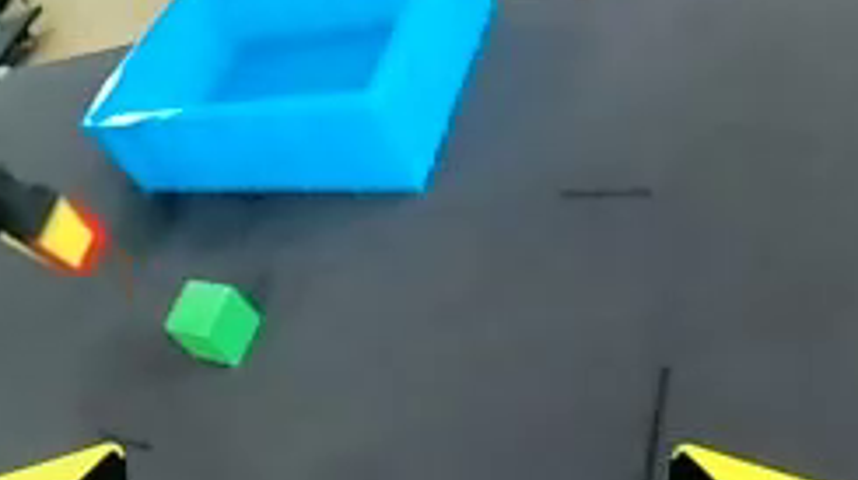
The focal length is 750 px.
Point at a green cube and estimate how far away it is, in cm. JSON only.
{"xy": [211, 324], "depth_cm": 34.7}
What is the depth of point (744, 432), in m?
0.246
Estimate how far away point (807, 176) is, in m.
0.305
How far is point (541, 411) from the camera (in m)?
0.286
